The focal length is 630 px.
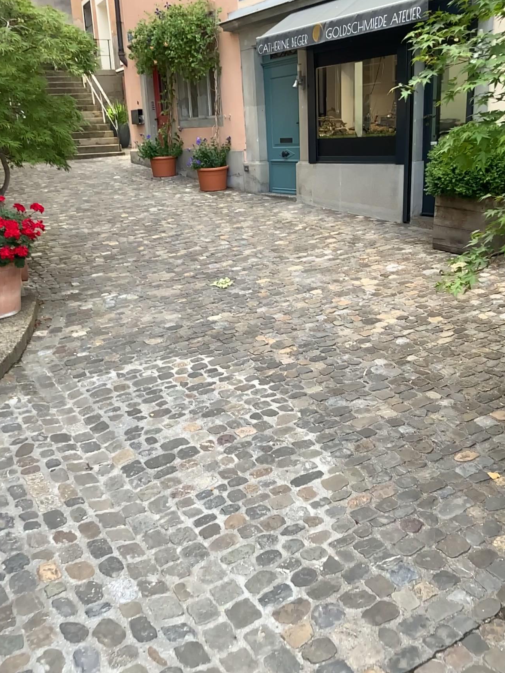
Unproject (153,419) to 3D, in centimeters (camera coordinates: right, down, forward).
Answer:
(-51, 43, 321)

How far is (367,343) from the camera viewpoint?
159 inches

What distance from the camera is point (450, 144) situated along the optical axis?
196cm

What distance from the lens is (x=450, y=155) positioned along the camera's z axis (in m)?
1.96

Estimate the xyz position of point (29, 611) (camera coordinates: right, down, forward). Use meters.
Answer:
(-0.71, 0.88, 2.01)

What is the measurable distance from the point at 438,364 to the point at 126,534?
2130 mm

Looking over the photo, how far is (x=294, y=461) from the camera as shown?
2.82 meters

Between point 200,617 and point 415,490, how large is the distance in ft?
3.41

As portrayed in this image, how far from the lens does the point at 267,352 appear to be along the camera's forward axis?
3.96 m

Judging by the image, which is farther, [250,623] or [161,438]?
[161,438]

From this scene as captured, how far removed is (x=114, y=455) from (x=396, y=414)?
140 cm

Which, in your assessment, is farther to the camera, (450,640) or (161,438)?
(161,438)

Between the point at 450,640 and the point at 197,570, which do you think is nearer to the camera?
the point at 450,640

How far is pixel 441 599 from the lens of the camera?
202cm

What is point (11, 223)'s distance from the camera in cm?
438

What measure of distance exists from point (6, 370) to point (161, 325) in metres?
1.13

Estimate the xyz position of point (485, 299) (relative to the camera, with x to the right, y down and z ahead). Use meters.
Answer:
(1.77, -0.28, 4.77)

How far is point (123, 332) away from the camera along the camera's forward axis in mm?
4409

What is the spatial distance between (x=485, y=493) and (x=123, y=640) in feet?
4.90

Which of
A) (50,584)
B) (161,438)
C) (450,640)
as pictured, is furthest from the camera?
(161,438)

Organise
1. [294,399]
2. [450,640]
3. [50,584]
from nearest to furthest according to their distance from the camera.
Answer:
1. [450,640]
2. [50,584]
3. [294,399]

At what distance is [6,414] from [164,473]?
1.08 metres

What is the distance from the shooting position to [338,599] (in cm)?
205
